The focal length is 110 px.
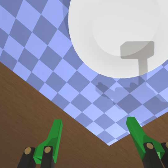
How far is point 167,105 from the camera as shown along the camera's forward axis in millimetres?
296

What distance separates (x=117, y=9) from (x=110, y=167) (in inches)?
90.97

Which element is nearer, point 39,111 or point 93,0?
point 93,0

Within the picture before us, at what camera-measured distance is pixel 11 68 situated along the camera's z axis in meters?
0.340

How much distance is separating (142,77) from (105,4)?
0.186 m

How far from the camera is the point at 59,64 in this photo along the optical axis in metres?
0.306

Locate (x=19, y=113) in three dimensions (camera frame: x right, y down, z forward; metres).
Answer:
(-1.000, 0.458, 1.760)

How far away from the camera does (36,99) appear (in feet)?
5.166

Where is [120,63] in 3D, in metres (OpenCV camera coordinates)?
(0.086, -0.049, 0.265)

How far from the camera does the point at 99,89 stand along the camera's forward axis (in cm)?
31.4

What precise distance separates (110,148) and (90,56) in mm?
1813

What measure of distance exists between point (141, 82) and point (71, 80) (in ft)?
0.603

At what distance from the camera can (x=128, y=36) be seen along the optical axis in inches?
9.60

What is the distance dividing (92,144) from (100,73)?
1.759 m

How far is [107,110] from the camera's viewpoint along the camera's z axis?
33.7 centimetres

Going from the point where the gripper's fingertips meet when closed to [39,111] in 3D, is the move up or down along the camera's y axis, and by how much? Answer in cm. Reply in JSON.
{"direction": "down", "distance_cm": 36.7}

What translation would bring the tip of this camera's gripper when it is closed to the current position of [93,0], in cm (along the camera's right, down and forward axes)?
(0.9, -20.7, 10.9)

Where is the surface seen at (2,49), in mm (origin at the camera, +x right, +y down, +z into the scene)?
(-231, -97, 320)

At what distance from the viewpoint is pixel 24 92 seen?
5.145 feet

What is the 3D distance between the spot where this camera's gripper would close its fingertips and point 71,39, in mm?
199

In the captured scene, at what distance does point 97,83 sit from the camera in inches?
12.09

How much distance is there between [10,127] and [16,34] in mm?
2167
